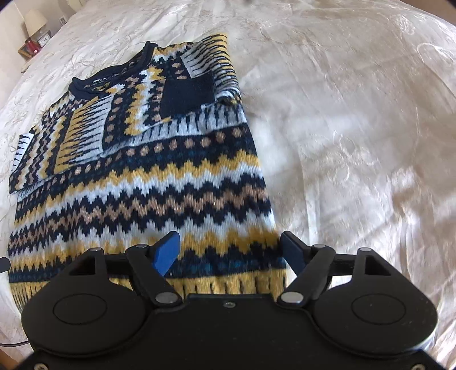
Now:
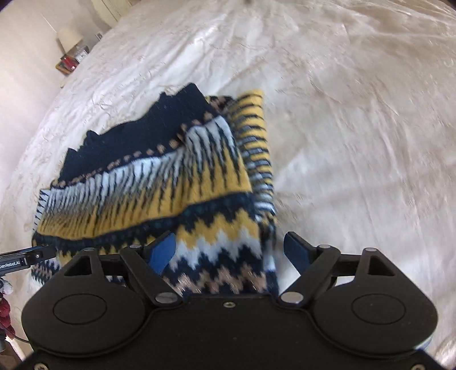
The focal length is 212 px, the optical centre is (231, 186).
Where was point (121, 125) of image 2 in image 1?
[107, 69]
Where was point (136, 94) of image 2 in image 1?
[120, 49]
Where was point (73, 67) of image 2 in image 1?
[36, 51]
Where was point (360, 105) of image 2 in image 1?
[295, 43]
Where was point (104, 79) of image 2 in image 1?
[80, 47]
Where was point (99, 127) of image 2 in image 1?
[83, 76]
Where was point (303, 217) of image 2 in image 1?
[260, 96]
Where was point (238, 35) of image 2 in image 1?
[206, 9]
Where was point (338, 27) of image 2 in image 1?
[285, 5]
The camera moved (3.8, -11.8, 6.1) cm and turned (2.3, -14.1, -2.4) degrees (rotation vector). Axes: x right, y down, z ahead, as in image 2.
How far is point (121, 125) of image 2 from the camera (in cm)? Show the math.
In image 1: (107, 69)
Lens distortion: too large to triangulate
Depth ≈ 30.0 cm
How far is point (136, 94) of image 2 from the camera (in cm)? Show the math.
In image 1: (120, 49)
Lens distortion: too large to triangulate
Depth ≈ 33.5 cm
